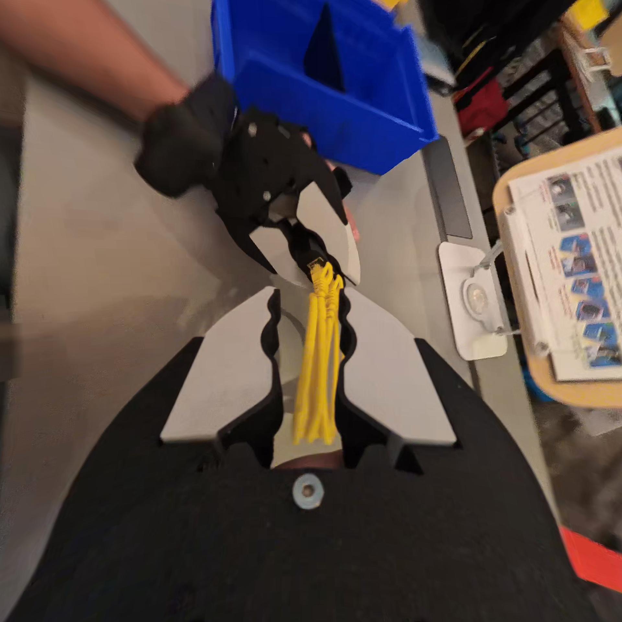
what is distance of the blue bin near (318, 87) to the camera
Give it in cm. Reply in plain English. 28.0 centimetres, roughly.
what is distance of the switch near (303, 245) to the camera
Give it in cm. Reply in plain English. 21.1 centimetres, roughly.
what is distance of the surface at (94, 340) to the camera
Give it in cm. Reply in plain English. 22.5 centimetres, roughly.
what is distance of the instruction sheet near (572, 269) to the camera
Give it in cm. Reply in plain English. 33.8 centimetres, roughly.
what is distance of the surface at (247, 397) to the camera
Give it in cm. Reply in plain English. 7.1 centimetres, roughly.
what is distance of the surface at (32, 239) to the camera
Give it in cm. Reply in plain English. 22.0 centimetres, roughly.
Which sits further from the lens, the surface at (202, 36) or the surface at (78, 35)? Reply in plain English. My answer is the surface at (202, 36).
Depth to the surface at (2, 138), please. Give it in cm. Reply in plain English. Depth: 31.9 centimetres.
